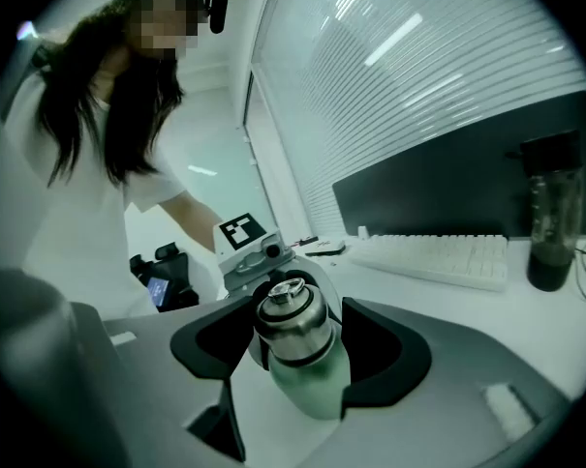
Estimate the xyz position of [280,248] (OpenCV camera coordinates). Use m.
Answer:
(-0.016, 0.018, 0.186)

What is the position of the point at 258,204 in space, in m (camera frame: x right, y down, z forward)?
(-0.437, -0.368, 1.769)

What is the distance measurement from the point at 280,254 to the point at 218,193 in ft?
5.905

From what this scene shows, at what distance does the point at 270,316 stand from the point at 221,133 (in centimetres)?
225.9

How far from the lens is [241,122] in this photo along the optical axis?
1574 millimetres

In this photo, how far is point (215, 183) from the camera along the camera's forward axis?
1.634 meters

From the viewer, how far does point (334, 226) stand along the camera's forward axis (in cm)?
72.7

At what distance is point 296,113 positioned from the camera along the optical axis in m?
0.634

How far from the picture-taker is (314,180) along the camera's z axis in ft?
2.416

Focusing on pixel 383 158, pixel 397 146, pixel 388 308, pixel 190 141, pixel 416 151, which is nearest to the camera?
pixel 388 308

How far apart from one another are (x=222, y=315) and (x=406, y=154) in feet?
1.480

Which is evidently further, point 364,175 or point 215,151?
point 215,151

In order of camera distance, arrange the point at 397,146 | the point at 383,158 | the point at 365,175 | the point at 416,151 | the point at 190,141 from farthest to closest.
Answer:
the point at 190,141, the point at 365,175, the point at 383,158, the point at 397,146, the point at 416,151

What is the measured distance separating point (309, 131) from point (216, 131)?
172.1 cm

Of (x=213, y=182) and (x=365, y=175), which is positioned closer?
(x=365, y=175)

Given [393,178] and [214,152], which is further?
[214,152]

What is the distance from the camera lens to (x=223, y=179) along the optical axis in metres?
1.652

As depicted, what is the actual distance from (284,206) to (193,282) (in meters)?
1.550

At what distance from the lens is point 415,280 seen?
21.4 centimetres

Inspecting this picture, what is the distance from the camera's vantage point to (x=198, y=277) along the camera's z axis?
1.655 meters

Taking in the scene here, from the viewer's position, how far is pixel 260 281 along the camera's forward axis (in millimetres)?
170

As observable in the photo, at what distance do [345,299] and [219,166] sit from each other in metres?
2.023

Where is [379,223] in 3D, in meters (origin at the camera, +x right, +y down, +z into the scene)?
(0.287, -0.032, 0.442)
